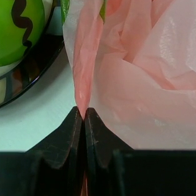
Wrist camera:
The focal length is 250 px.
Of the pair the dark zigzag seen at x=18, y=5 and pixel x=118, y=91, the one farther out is pixel x=118, y=91.
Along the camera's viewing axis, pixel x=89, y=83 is 5.4 inches out.
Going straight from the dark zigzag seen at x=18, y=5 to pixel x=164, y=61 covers 4.4 inches.
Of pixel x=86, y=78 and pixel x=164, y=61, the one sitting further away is pixel x=164, y=61.
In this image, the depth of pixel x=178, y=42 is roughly 7.3 inches.
